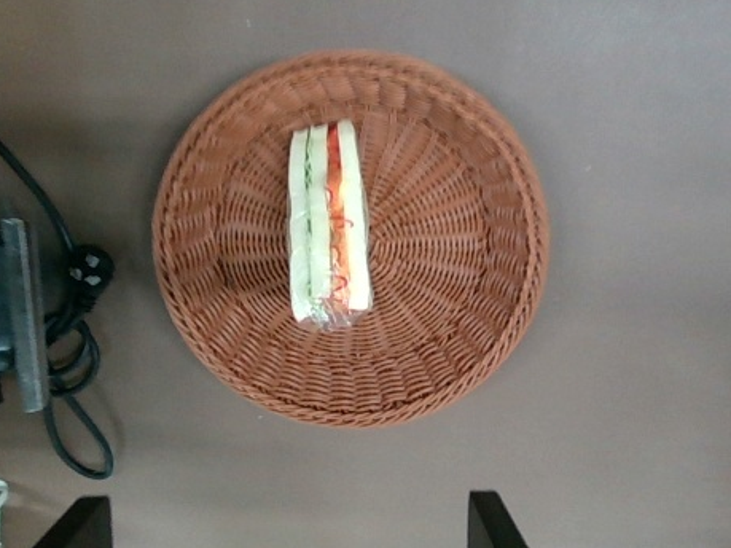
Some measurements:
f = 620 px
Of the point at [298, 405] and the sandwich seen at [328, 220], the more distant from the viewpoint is the point at [298, 405].
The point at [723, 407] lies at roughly 22.2 in from the camera.
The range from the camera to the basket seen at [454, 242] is 19.5 in.
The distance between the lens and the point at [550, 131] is 18.9 in.
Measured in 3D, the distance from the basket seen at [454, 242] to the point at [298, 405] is 7.2 in.
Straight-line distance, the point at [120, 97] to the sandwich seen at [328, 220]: 7.9 in.
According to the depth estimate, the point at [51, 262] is 20.3 in from the camera.
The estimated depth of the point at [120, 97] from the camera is 18.7 in.
